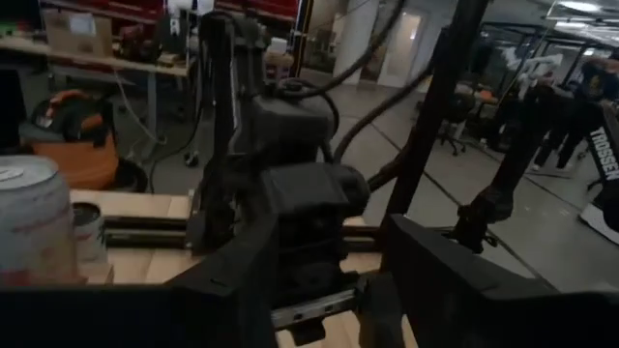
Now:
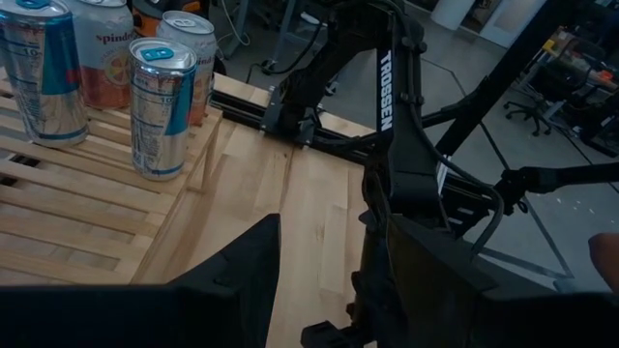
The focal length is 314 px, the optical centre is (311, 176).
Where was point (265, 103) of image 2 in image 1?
[186, 214]
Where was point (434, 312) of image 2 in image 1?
on the gripper
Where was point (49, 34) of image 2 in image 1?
out of view
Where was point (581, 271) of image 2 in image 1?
[544, 267]
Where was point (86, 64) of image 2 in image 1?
out of view
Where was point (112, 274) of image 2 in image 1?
out of view
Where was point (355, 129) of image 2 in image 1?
hidden
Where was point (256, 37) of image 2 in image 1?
[173, 133]
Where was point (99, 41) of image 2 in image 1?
out of view
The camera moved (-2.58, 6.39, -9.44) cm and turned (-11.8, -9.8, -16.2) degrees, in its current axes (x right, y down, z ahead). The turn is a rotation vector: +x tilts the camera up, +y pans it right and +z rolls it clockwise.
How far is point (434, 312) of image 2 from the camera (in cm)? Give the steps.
Same point in image 1: it moves with the camera, so can't triangulate
Estimated depth ~ 7.5 cm
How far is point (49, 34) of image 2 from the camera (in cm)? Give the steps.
Same point in image 1: out of view, so can't triangulate
Estimated depth ~ 24.9 cm
